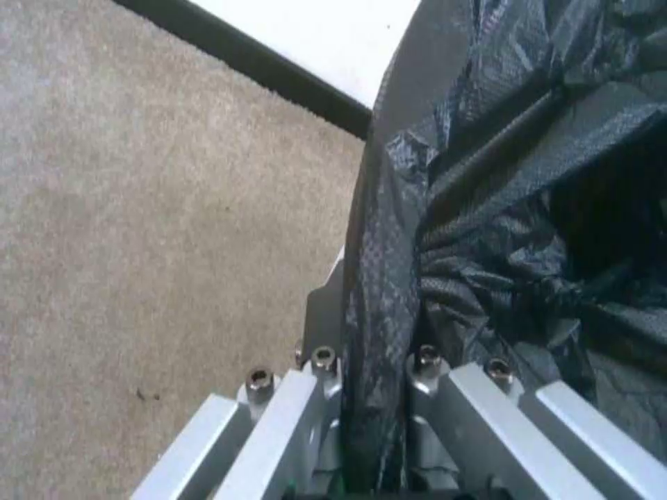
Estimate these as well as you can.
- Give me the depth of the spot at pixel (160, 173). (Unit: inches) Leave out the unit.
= 18.1
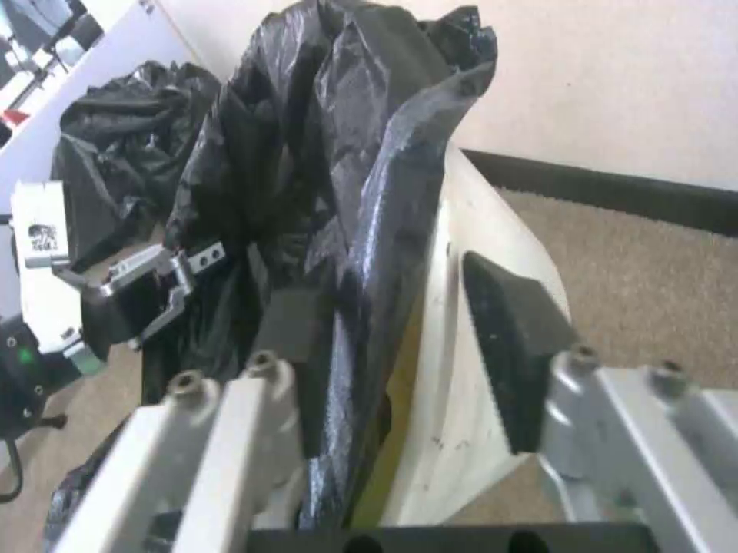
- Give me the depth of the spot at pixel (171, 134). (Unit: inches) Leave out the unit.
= 34.6
